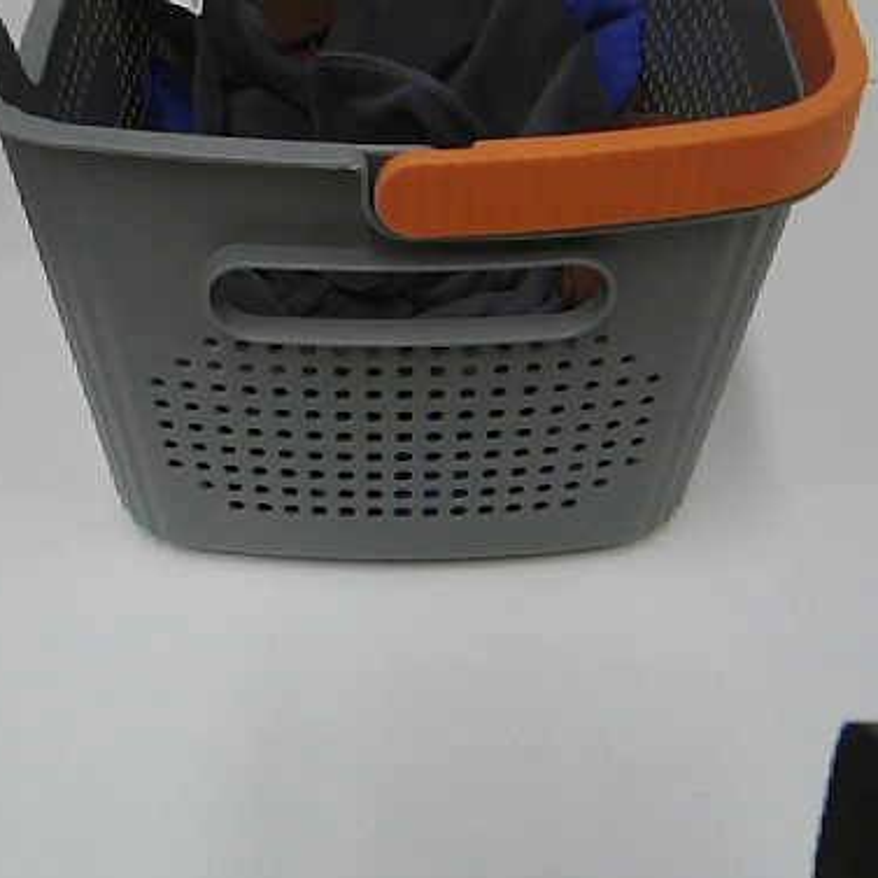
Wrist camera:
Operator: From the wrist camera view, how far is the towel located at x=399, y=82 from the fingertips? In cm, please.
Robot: 40.0 centimetres
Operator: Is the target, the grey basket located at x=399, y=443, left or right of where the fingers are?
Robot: right
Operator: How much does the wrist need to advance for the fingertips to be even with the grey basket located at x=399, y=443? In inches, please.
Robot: 10.8 inches
